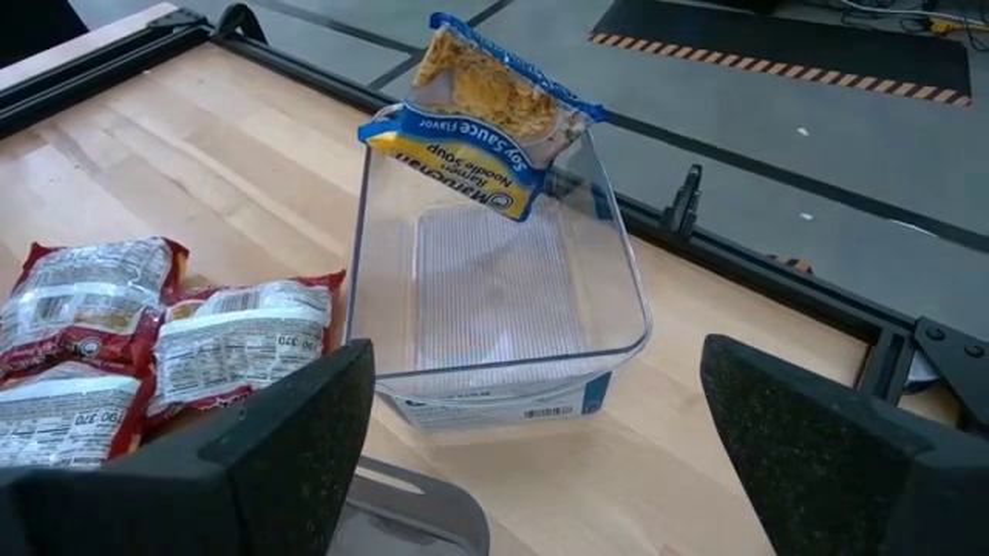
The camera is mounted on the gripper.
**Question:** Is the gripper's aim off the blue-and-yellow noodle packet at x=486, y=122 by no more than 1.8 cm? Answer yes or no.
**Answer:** no

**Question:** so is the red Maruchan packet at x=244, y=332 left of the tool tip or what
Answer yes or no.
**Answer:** yes

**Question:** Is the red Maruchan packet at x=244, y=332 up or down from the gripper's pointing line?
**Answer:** down

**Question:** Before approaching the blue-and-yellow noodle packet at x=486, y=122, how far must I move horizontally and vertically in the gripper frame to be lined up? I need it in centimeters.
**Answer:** left by 1.6 cm, up by 3.6 cm

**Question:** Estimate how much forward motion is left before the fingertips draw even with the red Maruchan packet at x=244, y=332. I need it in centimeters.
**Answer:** roughly 20.1 cm

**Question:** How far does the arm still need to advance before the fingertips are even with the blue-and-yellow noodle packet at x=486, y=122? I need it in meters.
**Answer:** roughly 0.233 m

